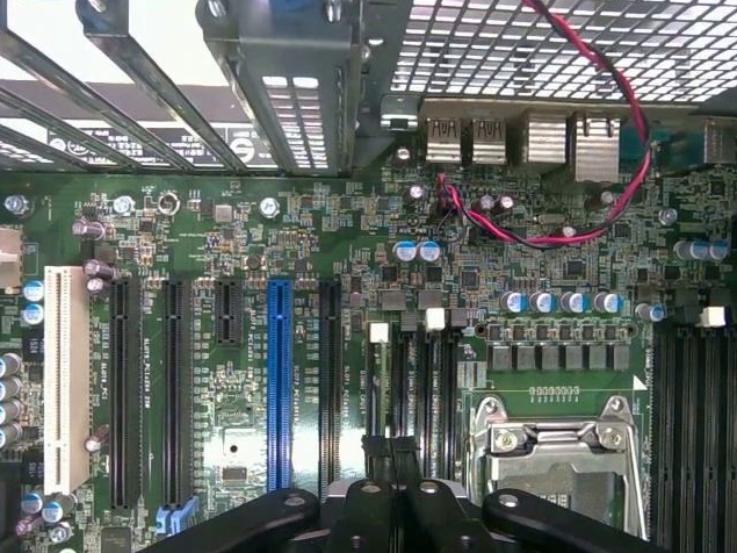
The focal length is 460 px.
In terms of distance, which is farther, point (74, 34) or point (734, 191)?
point (734, 191)

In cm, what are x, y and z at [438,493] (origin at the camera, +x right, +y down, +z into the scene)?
(1.6, 5.1, 10.7)

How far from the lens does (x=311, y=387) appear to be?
0.189 metres

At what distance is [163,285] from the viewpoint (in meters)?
0.182

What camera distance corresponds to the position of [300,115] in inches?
4.64

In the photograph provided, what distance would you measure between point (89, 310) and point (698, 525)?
27.3cm

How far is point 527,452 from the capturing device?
0.618 ft

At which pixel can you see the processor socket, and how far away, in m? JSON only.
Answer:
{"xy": [555, 444], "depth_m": 0.189}

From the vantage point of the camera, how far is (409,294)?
191mm

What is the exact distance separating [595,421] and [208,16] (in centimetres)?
20.0

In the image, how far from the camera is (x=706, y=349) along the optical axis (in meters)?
0.196

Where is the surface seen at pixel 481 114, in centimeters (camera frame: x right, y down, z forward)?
(4.1, -6.0, 16.8)

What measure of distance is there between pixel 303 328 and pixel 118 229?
85 mm

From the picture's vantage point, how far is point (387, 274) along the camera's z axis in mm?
191

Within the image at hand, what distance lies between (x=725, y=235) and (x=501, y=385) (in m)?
0.121

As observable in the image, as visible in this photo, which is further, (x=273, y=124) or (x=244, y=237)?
(x=244, y=237)

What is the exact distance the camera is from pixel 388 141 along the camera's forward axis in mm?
185

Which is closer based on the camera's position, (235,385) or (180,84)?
(180,84)
